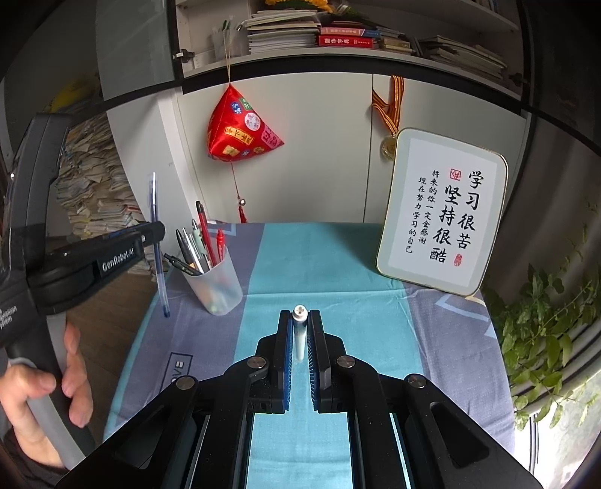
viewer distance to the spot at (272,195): 68.7 cm
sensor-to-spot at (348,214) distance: 70.6 cm
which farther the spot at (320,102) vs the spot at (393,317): the spot at (320,102)
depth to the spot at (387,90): 42.7 cm
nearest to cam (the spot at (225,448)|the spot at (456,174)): the spot at (225,448)
